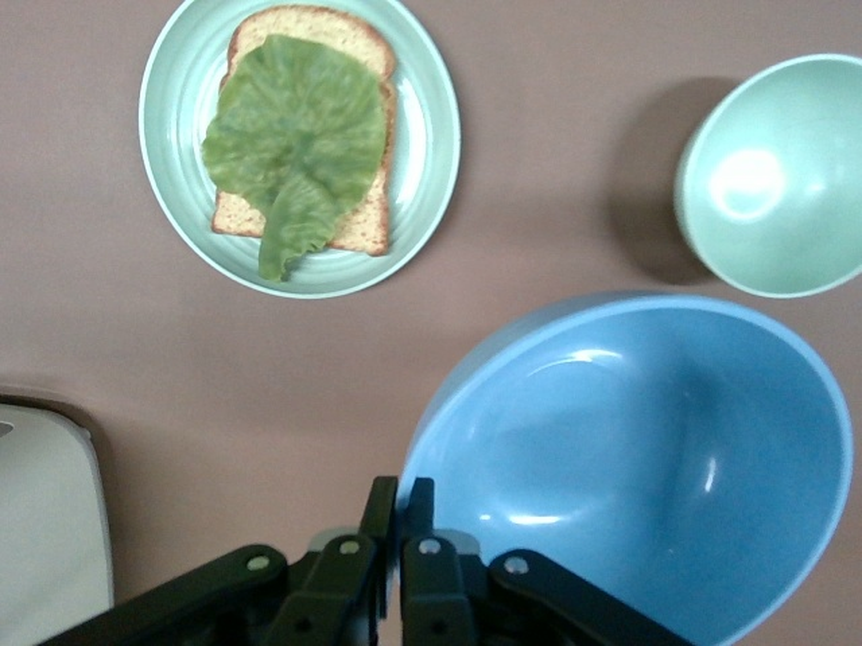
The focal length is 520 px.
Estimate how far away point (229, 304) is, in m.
0.377
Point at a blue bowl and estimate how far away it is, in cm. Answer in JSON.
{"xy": [656, 440], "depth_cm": 19.1}
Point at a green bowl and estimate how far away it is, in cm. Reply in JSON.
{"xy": [771, 167], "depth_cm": 34.0}
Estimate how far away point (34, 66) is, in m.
0.334
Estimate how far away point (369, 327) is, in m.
0.380
